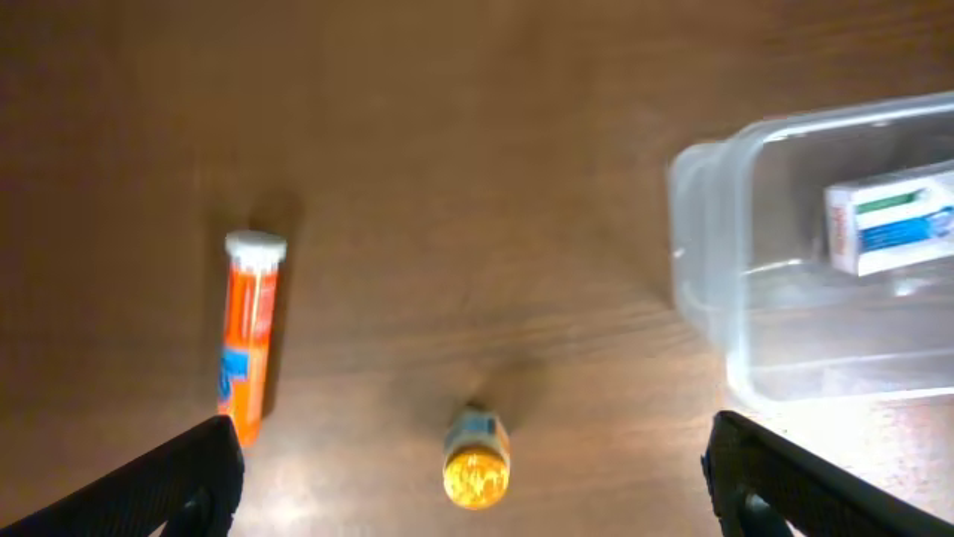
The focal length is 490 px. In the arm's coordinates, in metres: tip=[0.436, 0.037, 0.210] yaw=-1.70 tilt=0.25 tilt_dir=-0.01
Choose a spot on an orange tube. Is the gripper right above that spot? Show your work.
Orange tube: pixel (249, 336)
Going straight down, the gripper lands at: (488, 252)
Offset right in the image ≈ -0.148 m
Offset up in the image ≈ -0.049 m
Image right, in the arm's axes = (cos(yaw), sin(yaw)) = (cos(-1.70), sin(-1.70)) = (-0.129, -0.992)
Image up, in the arm's axes = (-sin(yaw), cos(yaw)) = (0.992, -0.129)
Move = offset right * image right + offset up * image up = -0.148 * (-0.129, -0.992) + (-0.049) * (0.992, -0.129) = (-0.030, 0.153) m
Target = tip + move = (0.436, 0.037) + (-0.030, 0.153) = (0.406, 0.190) m
Distance to move = sqrt((-0.030)^2 + 0.153^2) = 0.156 m
Lined up (within 0.02 m)? 0.156 >= 0.02, so no
